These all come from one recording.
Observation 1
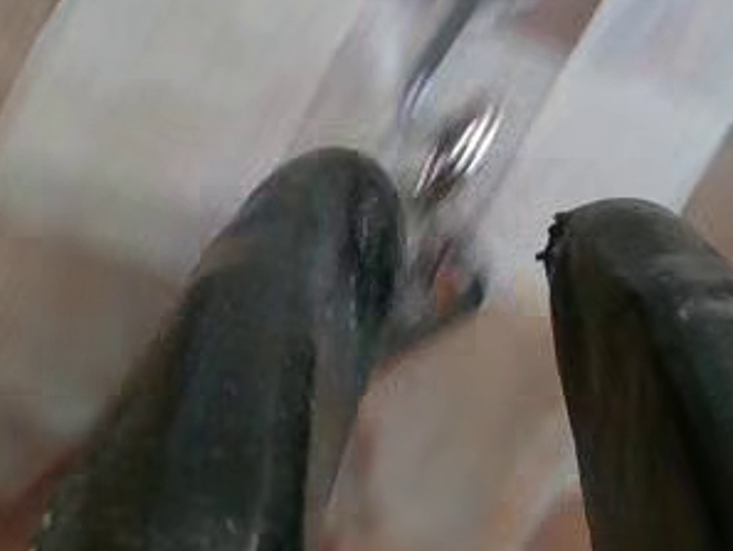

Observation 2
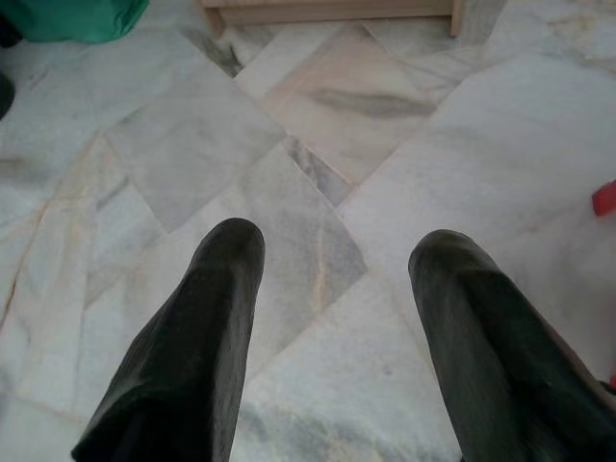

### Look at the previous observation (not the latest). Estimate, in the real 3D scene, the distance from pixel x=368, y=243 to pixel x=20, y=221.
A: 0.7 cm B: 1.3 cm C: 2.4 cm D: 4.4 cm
D

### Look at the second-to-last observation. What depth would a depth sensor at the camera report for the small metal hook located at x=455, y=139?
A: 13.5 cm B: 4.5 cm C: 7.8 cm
A

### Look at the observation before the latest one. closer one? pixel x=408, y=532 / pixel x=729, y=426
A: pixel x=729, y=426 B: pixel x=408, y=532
A

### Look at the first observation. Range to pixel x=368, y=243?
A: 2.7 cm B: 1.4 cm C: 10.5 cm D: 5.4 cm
C

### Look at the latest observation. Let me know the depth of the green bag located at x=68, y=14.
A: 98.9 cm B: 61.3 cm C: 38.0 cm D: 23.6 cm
A

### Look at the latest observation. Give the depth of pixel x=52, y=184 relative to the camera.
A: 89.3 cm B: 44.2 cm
A

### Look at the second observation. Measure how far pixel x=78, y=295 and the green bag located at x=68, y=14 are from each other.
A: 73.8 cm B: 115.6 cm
A

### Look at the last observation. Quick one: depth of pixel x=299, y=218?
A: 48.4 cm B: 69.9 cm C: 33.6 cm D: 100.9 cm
B

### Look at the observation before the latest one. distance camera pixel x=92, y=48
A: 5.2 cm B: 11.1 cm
B

